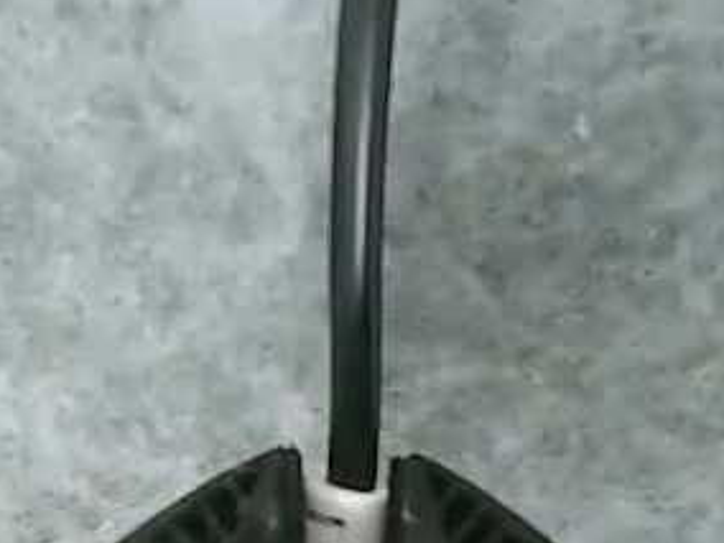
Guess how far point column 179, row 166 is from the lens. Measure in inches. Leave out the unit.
5.5

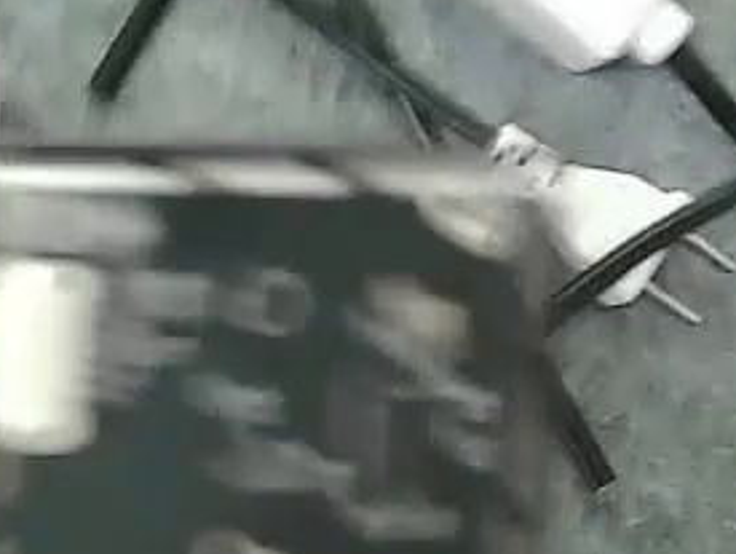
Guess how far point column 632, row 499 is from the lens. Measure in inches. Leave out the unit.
9.5

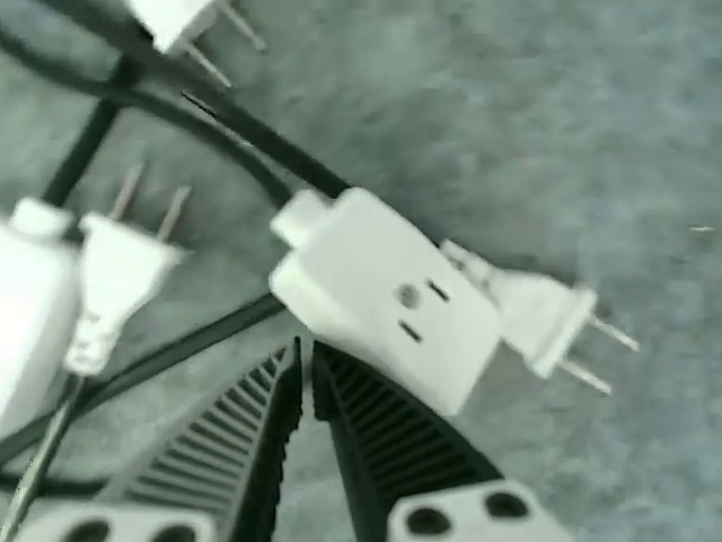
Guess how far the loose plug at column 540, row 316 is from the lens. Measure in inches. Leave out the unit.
4.9

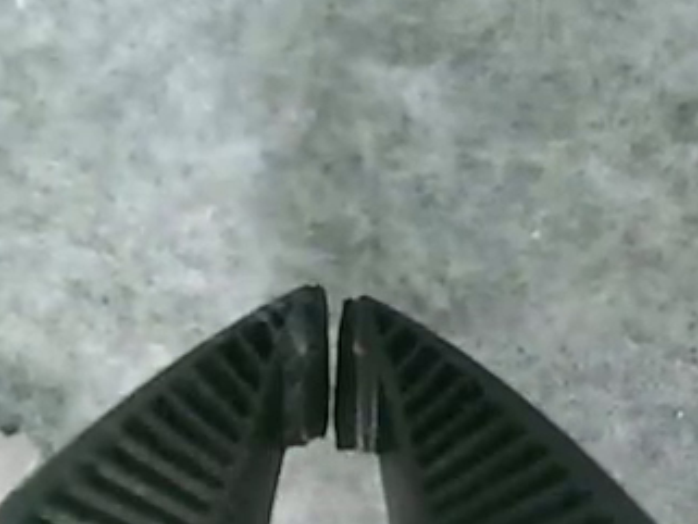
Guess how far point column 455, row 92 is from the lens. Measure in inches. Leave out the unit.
4.4

